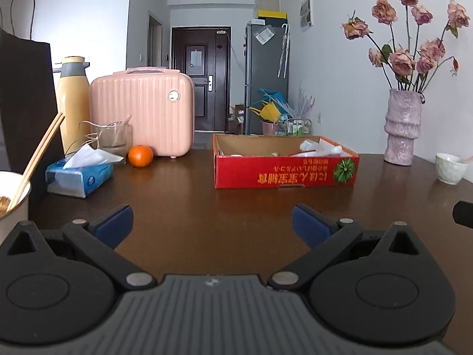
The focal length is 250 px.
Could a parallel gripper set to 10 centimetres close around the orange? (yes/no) Yes
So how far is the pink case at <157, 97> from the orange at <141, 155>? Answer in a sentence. The pink case at <157, 97> and the orange at <141, 155> sit about 16.1 centimetres from each other.
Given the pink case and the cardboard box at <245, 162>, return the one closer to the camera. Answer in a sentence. Of the pink case and the cardboard box at <245, 162>, the shallower in depth is the cardboard box.
